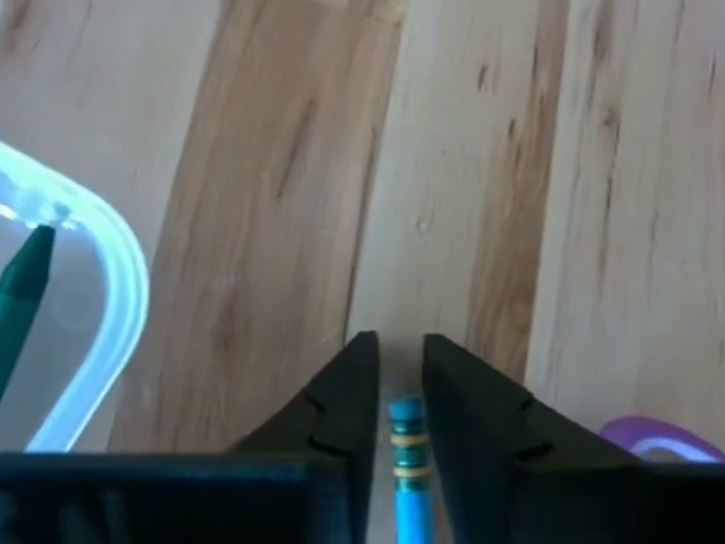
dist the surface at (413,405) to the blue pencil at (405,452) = 1 cm
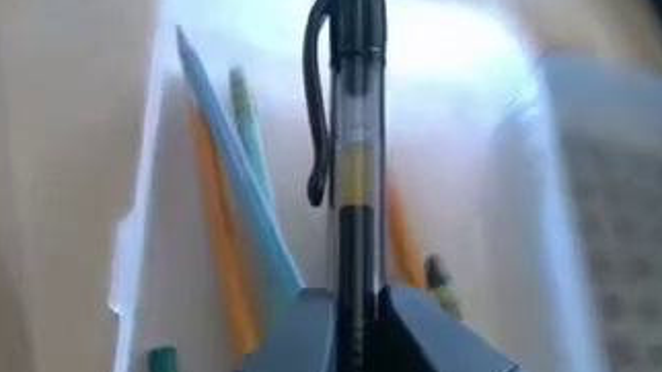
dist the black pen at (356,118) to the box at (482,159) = 17 cm
